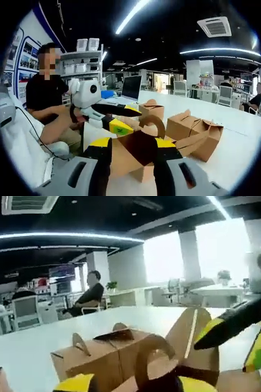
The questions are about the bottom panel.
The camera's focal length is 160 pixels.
Q: Range to the spot at (131, 231)?
a) 4.74 m
b) 2.37 m
A: a)
Q: What's the straight distance from the spot at (224, 357) over to the smooth white table at pixel (20, 356)?
a) 0.35 m
b) 0.62 m
A: b)
Q: If I'm looking through this camera, how far away is the smooth white table at pixel (20, 356)?
a) 0.44 m
b) 0.27 m
A: a)
Q: Depth-wise, the spot at (79, 208) or the spot at (230, 340): which comes first?
a) the spot at (79, 208)
b) the spot at (230, 340)
A: b)
